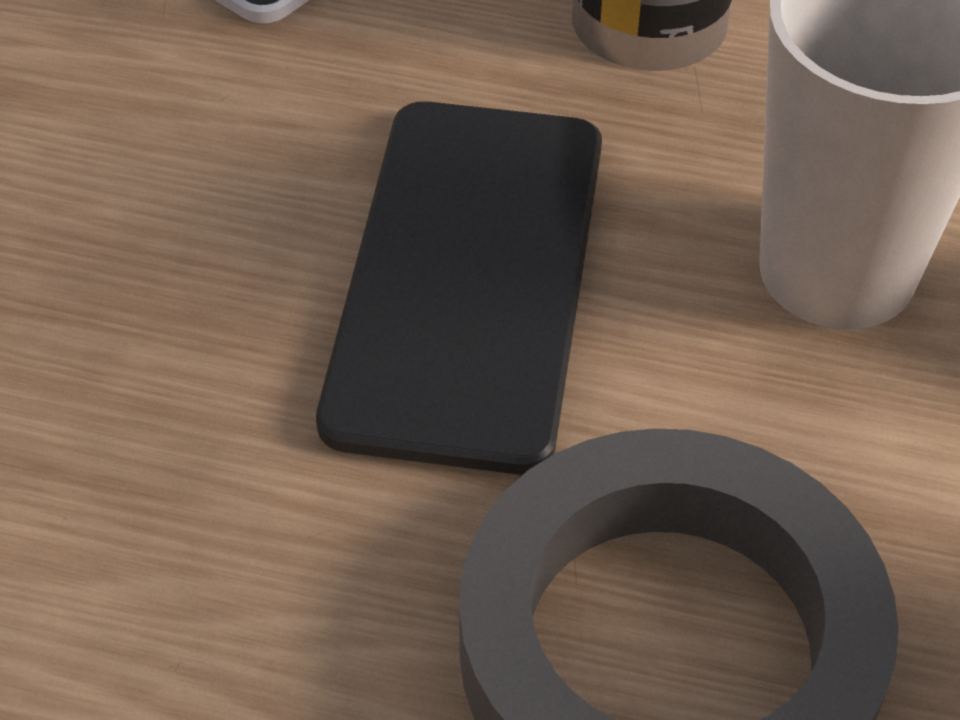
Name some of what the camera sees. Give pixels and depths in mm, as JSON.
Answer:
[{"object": "phone", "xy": [464, 290], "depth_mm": 545}]

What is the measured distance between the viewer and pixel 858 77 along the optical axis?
0.536m

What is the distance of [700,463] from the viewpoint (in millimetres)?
485

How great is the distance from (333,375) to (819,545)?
0.151m

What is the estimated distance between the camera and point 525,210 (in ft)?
1.861

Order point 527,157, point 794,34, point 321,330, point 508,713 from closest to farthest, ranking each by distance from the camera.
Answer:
point 508,713, point 794,34, point 321,330, point 527,157

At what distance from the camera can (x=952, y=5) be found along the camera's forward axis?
0.508m

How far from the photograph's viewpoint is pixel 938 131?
47.1cm

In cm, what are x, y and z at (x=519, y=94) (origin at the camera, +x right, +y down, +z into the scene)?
(1.4, -9.2, 61.4)

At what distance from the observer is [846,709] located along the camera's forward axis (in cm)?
43.7

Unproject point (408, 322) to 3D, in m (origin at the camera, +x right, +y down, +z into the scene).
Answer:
(-0.022, -0.011, 0.537)

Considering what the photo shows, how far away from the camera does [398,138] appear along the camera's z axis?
58.8 cm

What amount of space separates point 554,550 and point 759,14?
0.256 meters

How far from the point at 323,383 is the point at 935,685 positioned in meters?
0.197

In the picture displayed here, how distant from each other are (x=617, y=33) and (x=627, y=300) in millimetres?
112

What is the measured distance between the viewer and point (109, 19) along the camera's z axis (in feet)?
2.092

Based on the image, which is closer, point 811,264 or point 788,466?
point 788,466

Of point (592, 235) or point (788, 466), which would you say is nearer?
point (788, 466)
